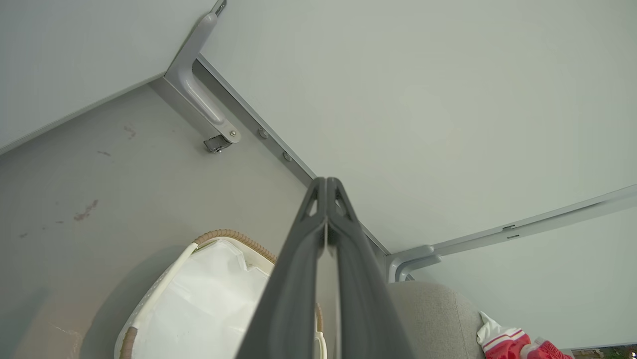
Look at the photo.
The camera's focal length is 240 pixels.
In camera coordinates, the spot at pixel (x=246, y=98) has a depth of 67 centimeters.
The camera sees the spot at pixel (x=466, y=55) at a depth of 49 centimeters.
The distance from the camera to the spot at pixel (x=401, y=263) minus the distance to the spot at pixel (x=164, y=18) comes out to 59 centimeters.
